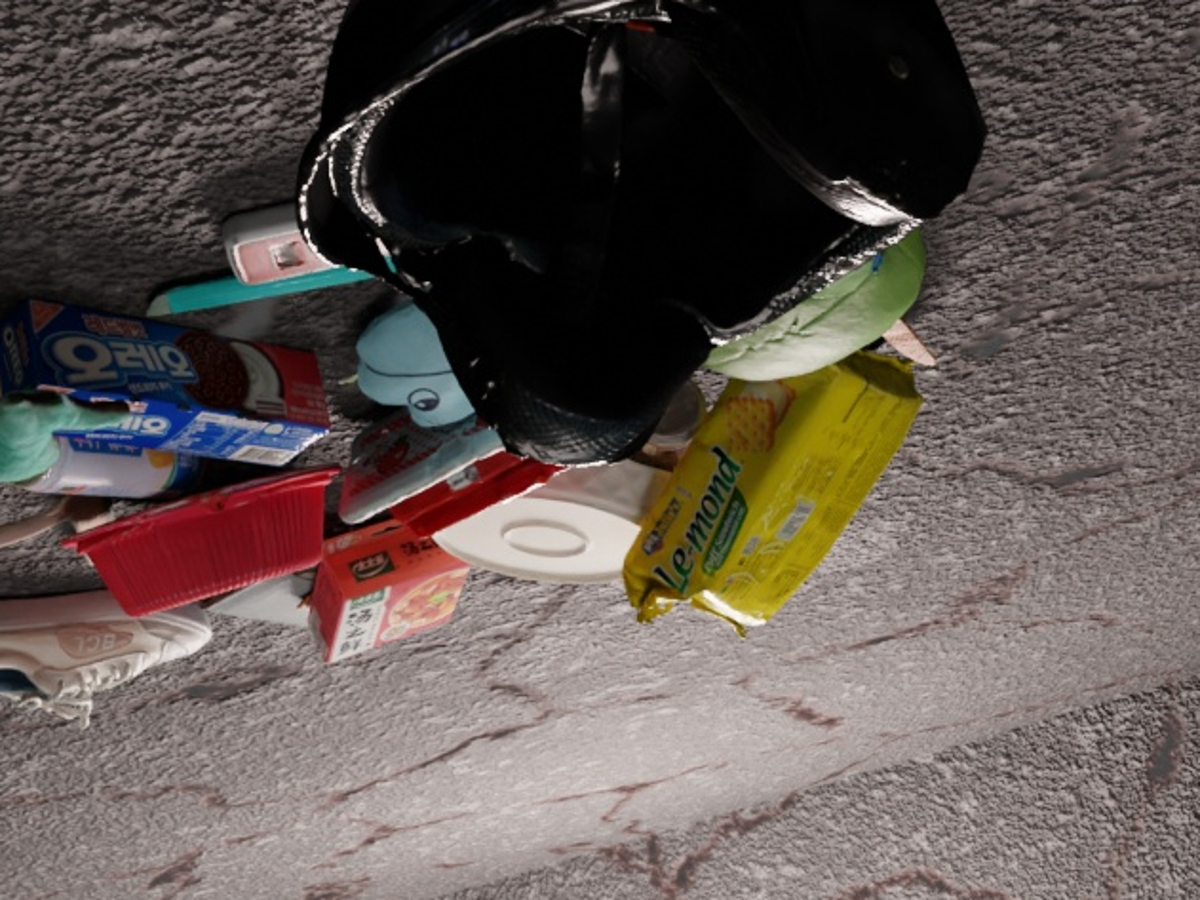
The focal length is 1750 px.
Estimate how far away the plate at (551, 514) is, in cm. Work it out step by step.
Edge pixels: (432, 537), (650, 507)
True size ≈ 16.0 cm
Size in the image = √((650 − 432)² + (537 − 507)²) = 220 px
Distance = focal length × true size ÷ size in the image = 1750 × 16.0 ÷ 220 = 127.3 cm
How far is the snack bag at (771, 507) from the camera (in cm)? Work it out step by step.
Edge pixels: (639, 619), (907, 363)
True size ≈ 25.9 cm
Size in the image = √((907 − 639)² + (619 − 363)²) = 371 px
Distance = focal length × true size ÷ size in the image = 1750 × 25.9 ÷ 371 = 122.2 cm
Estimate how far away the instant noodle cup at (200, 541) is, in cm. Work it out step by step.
Edge pixels: (63, 545), (338, 468)
True size ≈ 19.0 cm
Size in the image = √((338 − 63)² + (545 − 468)²) = 286 px
Distance = focal length × true size ÷ size in the image = 1750 × 19.0 ÷ 286 = 116.3 cm
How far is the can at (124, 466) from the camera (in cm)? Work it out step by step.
Edge pixels: (40, 475), (195, 485)
True size ≈ 9.3 cm
Size in the image = √((195 − 40)² + (485 − 475)²) = 155 px
Distance = focal length × true size ÷ size in the image = 1750 × 9.3 ÷ 155 = 105.0 cm
